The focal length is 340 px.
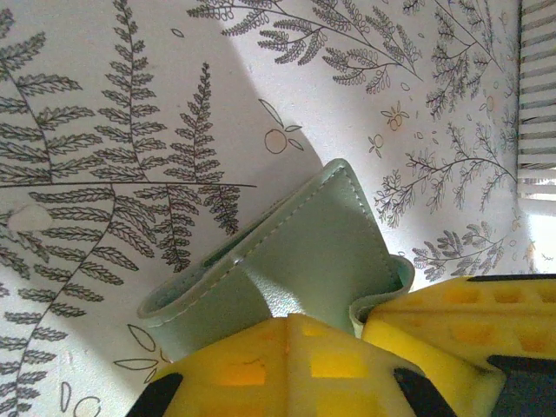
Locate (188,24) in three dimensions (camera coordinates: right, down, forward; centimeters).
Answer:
(-2.5, -4.9, 9.0)

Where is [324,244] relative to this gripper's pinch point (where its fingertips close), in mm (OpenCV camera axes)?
(11, -24, 8)

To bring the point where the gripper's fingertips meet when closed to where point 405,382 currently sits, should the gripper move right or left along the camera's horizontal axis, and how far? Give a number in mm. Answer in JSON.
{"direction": "right", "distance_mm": 20}

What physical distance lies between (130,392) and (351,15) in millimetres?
142

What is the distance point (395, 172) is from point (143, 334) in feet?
0.378

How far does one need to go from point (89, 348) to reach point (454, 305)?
0.098m

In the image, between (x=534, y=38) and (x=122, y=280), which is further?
(x=534, y=38)

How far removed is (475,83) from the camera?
0.187 meters

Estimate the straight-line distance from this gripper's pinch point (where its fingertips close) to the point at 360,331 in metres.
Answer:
0.026

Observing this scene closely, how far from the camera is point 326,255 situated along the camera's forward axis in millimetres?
102

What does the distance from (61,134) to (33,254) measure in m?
0.027

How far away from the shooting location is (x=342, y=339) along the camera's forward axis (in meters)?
0.076

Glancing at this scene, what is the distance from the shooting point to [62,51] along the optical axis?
0.240 feet

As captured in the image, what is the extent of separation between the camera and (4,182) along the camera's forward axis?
2.71 inches

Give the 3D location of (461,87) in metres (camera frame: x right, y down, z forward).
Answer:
(0.096, -0.065, 0.178)

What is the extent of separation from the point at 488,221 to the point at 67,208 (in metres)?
0.220

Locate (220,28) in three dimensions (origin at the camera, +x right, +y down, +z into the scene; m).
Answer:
(-0.017, -0.051, 0.095)

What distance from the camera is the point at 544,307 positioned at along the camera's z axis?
8.8 cm

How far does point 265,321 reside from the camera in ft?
0.285

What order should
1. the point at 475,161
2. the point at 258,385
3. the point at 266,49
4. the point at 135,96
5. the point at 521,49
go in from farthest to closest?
the point at 521,49, the point at 475,161, the point at 266,49, the point at 135,96, the point at 258,385

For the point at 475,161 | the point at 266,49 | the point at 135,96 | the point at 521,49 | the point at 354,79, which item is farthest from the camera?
the point at 521,49

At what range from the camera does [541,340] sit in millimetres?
77

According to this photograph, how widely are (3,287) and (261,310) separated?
0.188 ft

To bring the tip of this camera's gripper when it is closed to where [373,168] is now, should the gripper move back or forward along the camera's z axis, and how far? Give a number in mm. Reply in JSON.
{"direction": "forward", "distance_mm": 45}

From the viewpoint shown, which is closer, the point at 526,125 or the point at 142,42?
the point at 142,42

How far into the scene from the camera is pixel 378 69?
0.136m
